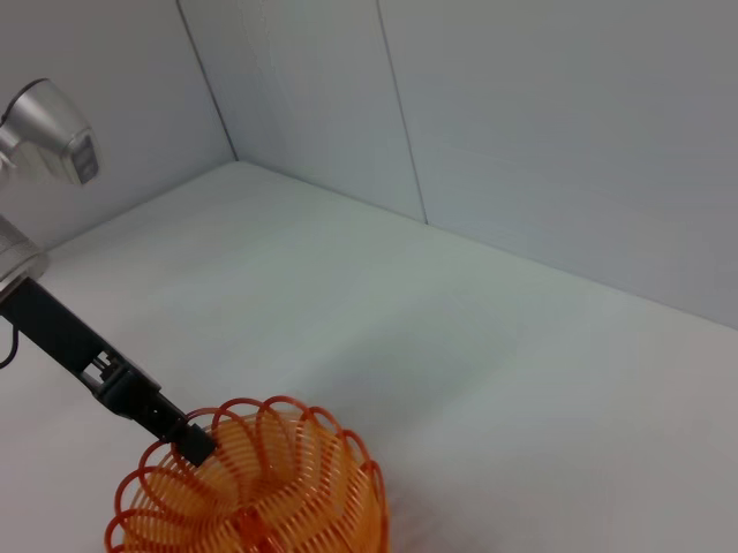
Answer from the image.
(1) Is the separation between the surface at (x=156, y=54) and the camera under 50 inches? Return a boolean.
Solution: true
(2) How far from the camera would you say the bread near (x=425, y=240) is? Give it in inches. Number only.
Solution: bread not found
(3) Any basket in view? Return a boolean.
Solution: true
